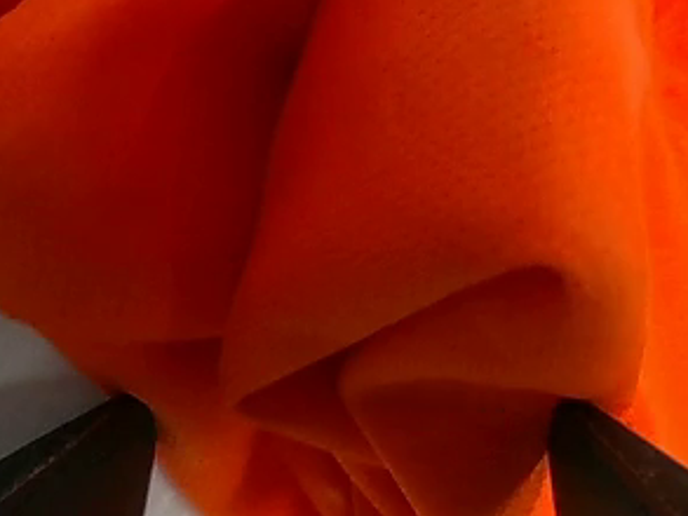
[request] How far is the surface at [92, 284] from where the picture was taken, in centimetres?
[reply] That's 11.9 centimetres.
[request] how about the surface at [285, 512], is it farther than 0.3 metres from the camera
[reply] no
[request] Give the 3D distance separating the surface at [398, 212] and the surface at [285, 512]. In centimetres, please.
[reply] That's roughly 8.3 centimetres.
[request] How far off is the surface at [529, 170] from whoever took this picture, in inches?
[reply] About 3.9 inches from the camera.
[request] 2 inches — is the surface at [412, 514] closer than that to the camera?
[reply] no
